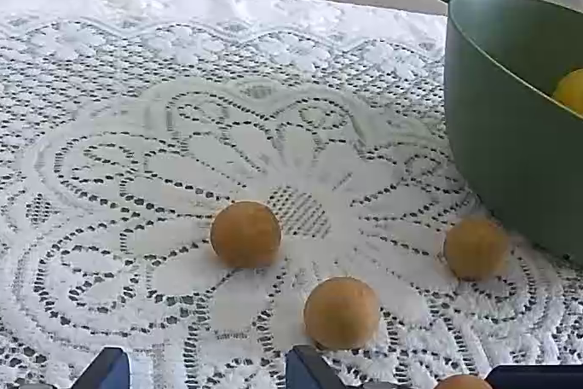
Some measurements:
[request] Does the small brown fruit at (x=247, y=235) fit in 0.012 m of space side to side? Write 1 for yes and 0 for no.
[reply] 0
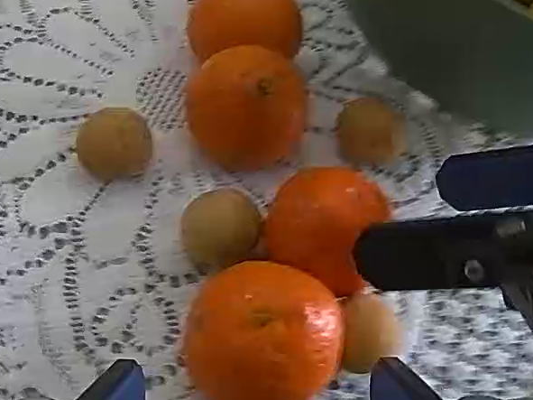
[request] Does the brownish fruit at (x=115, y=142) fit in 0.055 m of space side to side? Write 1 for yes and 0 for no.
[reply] 1
